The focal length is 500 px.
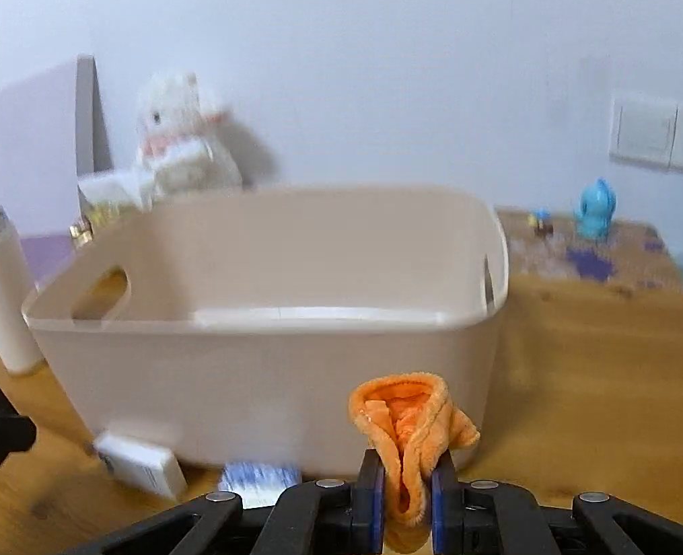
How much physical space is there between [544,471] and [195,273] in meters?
0.334

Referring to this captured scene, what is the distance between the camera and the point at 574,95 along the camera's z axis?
1.840 feet

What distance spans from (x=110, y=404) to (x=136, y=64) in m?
0.629

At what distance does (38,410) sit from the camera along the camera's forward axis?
1.225 ft

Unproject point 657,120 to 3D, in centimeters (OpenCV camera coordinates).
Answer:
(39.2, -21.7, 53.2)

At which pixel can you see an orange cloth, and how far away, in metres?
[407,426], 0.130 metres

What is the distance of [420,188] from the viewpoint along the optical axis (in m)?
0.380

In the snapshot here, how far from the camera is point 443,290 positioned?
0.402 metres

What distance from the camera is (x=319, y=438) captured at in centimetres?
25.5

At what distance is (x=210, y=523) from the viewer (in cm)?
7.8

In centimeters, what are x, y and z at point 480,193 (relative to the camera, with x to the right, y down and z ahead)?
(18.4, -11.7, 65.9)

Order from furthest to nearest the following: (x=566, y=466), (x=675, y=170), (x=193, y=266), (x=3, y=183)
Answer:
(x=3, y=183)
(x=675, y=170)
(x=193, y=266)
(x=566, y=466)

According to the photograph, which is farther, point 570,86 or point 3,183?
point 3,183

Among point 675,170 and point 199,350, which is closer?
point 199,350

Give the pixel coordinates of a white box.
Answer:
(138, 463)

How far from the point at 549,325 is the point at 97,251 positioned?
378mm

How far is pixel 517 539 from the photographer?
68mm

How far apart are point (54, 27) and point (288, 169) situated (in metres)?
0.527

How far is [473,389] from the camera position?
9.42 inches
